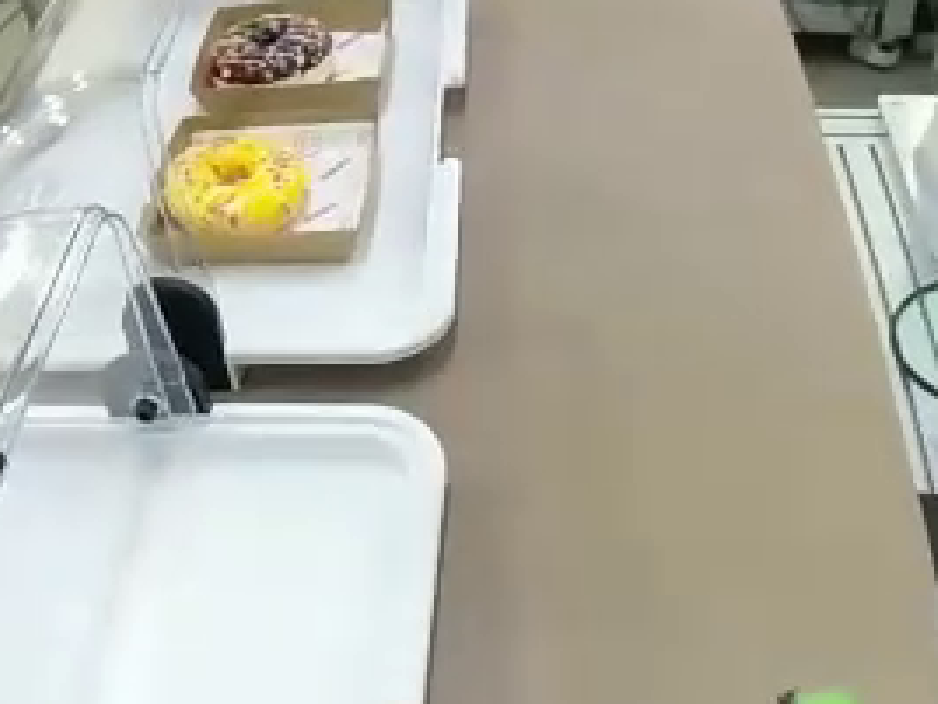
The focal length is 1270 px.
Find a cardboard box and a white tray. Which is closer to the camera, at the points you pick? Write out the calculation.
Cardboard box: at (344, 82), depth ≈ 86.8 cm
White tray: at (215, 625), depth ≈ 59.0 cm
Comparison: 59.0 < 86.8
Closer: white tray
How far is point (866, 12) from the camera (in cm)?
229.4
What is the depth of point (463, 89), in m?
0.907
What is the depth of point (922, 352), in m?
0.859
